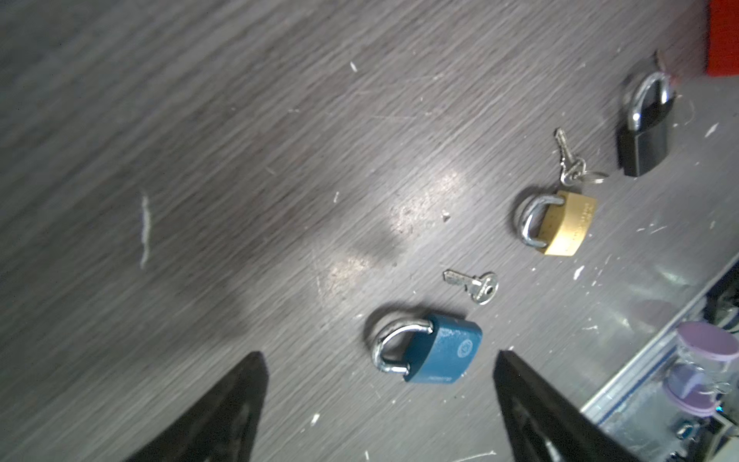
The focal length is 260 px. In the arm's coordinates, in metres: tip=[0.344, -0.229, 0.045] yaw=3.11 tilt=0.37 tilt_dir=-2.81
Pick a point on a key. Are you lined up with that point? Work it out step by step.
Key: at (481, 287)
Where the gripper would land: (352, 314)
Gap right in the image ≈ 0.076 m
Gap up in the image ≈ -0.005 m (measured in the arm's xy plane; from this camera angle, the point appears above the landing spot)
Image right, in the arm's axes = (cos(yaw), sin(yaw)) = (cos(3.11), sin(3.11)) = (-1.000, 0.032)
Image up, in the arm's axes = (-sin(yaw), cos(yaw)) = (-0.032, -1.000)
Move = gap right × image right + gap up × image up = 0.076 × (-1.000, 0.032) + (-0.005) × (-0.032, -1.000) = (-0.076, 0.007) m
Target = tip + move = (0.344, -0.229) + (-0.076, 0.007) = (0.268, -0.222) m
Length of the move = √((-0.076)² + 0.007²) = 0.076 m
Lined up (within 0.02 m)? 0.076 ≥ 0.02, so no
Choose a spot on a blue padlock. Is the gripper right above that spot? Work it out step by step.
Blue padlock: at (447, 339)
Where the gripper would land: (352, 314)
Gap right in the image ≈ 0.046 m
Gap up in the image ≈ -0.019 m
Image right, in the arm's axes = (cos(yaw), sin(yaw)) = (cos(3.11), sin(3.11)) = (-1.000, 0.032)
Image up, in the arm's axes = (-sin(yaw), cos(yaw)) = (-0.032, -1.000)
Move = gap right × image right + gap up × image up = 0.046 × (-1.000, 0.032) + (-0.019) × (-0.032, -1.000) = (-0.045, 0.020) m
Target = tip + move = (0.344, -0.229) + (-0.045, 0.020) = (0.299, -0.209) m
Length of the move = √((-0.045)² + 0.020²) = 0.049 m
Lined up (within 0.02 m)? 0.049 ≥ 0.02, so no
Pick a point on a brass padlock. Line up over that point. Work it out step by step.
Brass padlock: at (568, 218)
Where the gripper would land: (352, 314)
Gap right in the image ≈ 0.121 m
Gap up in the image ≈ 0.033 m
Image right, in the arm's axes = (cos(yaw), sin(yaw)) = (cos(3.11), sin(3.11)) = (-1.000, 0.032)
Image up, in the arm's axes = (-sin(yaw), cos(yaw)) = (-0.032, -1.000)
Move = gap right × image right + gap up × image up = 0.121 × (-1.000, 0.032) + 0.033 × (-0.032, -1.000) = (-0.122, -0.029) m
Target = tip + move = (0.344, -0.229) + (-0.122, -0.029) = (0.222, -0.258) m
Length of the move = √((-0.122)² + (-0.029)²) = 0.125 m
Lined up already (within 0.02 m)? 0.125 ≥ 0.02, so no
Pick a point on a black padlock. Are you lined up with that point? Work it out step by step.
Black padlock: at (645, 132)
Where the gripper would land: (352, 314)
Gap right in the image ≈ 0.163 m
Gap up in the image ≈ 0.074 m
Image right, in the arm's axes = (cos(yaw), sin(yaw)) = (cos(3.11), sin(3.11)) = (-1.000, 0.032)
Image up, in the arm's axes = (-sin(yaw), cos(yaw)) = (-0.032, -1.000)
Move = gap right × image right + gap up × image up = 0.163 × (-1.000, 0.032) + 0.074 × (-0.032, -1.000) = (-0.165, -0.069) m
Target = tip + move = (0.344, -0.229) + (-0.165, -0.069) = (0.179, -0.298) m
Length of the move = √((-0.165)² + (-0.069)²) = 0.179 m
Lined up (within 0.02 m)? 0.179 ≥ 0.02, so no
